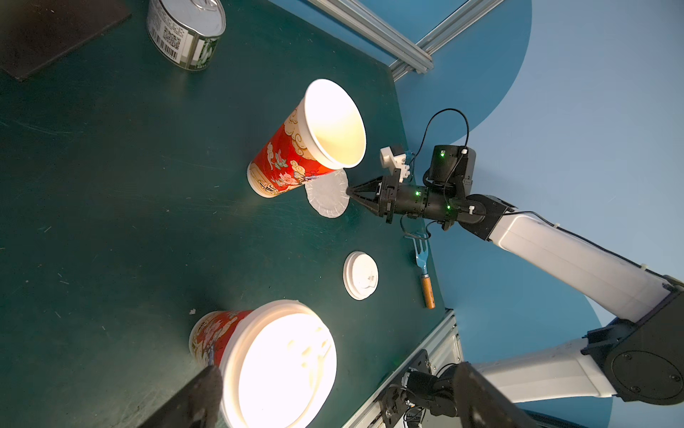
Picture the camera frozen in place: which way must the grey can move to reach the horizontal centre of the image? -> right
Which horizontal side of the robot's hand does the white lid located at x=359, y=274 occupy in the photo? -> right
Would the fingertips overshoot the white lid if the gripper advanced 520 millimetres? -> yep
